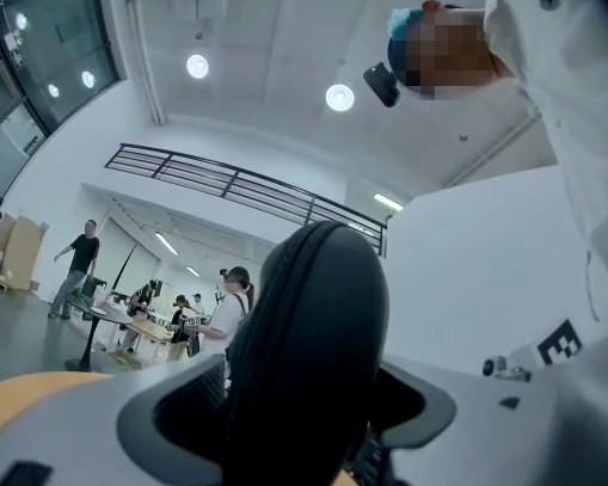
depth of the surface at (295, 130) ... 3.72 metres
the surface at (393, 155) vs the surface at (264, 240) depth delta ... 1.43 metres
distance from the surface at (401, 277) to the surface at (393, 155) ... 3.17 metres
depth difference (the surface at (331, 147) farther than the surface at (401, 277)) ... 1.50 metres
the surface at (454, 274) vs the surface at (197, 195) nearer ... the surface at (454, 274)
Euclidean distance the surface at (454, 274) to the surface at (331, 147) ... 3.50 metres
